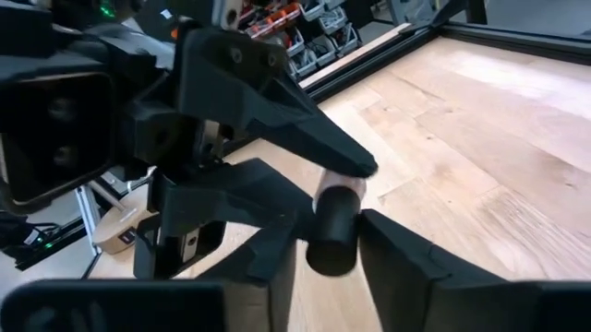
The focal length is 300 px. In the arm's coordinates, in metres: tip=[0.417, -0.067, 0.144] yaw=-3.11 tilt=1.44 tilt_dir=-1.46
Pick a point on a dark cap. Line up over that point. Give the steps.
Dark cap: at (332, 226)
Spot straight below the gripper: (325, 218)
Gap right in the picture ≈ 0.005 m
Gap up in the picture ≈ -0.014 m
Picture right, in the arm's axes = (cos(yaw), sin(yaw)) = (cos(-3.11), sin(-3.11)) = (-1.000, -0.032)
Picture up, in the arm's axes = (-sin(yaw), cos(yaw)) = (0.032, -1.000)
Move = gap right · picture right + gap up · picture up = 0.005 · (-1.000, -0.032) + (-0.014) · (0.032, -1.000) = (-0.005, 0.014) m
Goal = tip + move = (0.417, -0.067) + (-0.005, 0.014) = (0.412, -0.053) m
Length of the move = √((-0.005)² + 0.014²) = 0.015 m
Already lined up (within 0.02 m)? 0.015 < 0.02, so yes
